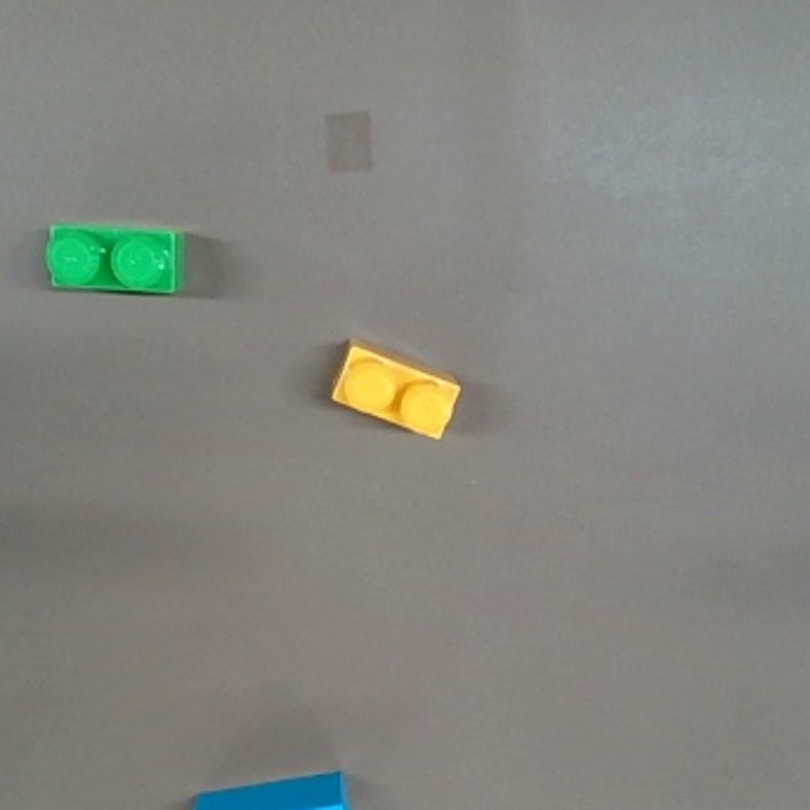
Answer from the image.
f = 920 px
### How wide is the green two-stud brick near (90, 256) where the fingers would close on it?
3cm

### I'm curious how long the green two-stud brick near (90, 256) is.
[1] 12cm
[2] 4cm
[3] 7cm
3

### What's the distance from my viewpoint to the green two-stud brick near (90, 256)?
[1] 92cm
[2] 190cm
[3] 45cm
3

